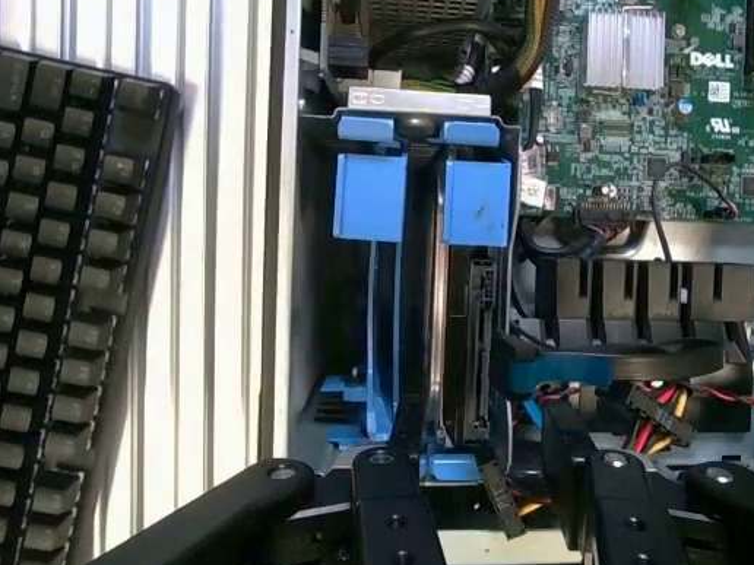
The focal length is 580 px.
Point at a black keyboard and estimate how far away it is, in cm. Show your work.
Position in the image: (70, 137)
Edges: (77, 66), (77, 511)
Size in pixels = 511 - 66 = 445 px
Actual size ≈ 23.7 cm
Depth = focal length × actual size / size in pixels = 580 × 23.7 / 445 = 30.9 cm
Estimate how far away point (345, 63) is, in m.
0.192
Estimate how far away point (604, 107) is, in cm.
32.5
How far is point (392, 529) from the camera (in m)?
0.082
